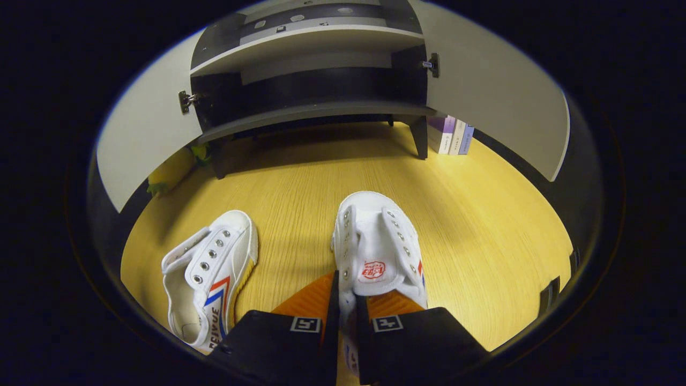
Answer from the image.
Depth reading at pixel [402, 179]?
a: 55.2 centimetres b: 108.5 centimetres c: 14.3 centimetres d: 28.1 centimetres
d

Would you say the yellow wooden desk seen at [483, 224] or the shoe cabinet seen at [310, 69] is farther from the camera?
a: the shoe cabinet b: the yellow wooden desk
a

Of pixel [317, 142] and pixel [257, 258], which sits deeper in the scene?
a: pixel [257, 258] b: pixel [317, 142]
b

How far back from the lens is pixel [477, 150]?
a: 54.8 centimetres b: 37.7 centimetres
b

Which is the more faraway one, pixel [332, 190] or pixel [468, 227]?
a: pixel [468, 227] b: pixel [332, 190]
b

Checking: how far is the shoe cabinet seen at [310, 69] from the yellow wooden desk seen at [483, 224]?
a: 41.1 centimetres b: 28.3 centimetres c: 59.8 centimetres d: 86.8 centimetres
c

